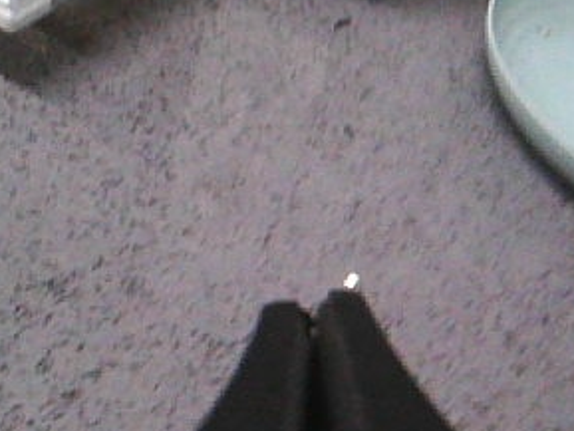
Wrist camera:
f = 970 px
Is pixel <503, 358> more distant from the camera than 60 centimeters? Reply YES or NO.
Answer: NO
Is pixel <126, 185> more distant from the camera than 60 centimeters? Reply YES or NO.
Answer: NO
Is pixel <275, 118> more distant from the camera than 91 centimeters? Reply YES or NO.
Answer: NO
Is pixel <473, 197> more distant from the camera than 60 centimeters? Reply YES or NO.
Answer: NO
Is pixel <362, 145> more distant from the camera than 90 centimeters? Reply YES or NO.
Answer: NO
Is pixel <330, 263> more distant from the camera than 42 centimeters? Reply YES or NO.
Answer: NO
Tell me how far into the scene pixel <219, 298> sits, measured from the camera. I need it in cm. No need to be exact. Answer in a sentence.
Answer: That's 30 centimeters.
